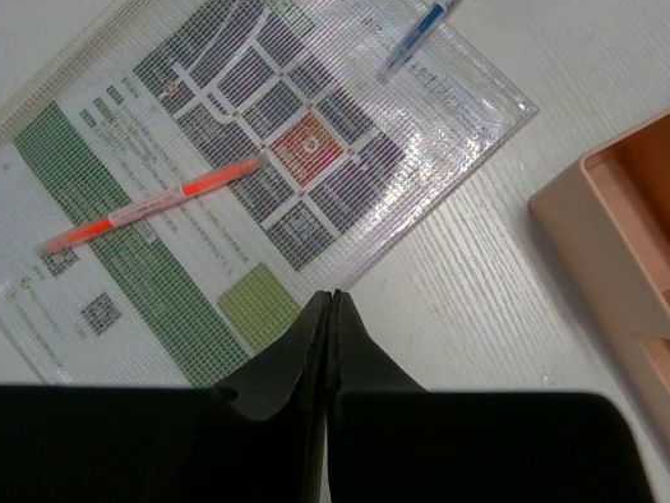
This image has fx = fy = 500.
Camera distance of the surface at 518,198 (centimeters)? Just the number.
28.1
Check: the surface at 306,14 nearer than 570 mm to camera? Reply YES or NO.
YES
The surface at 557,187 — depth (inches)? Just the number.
9.0
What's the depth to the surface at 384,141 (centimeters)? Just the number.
29.2
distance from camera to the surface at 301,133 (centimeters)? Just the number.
30.0
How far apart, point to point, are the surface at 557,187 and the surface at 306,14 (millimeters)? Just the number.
184
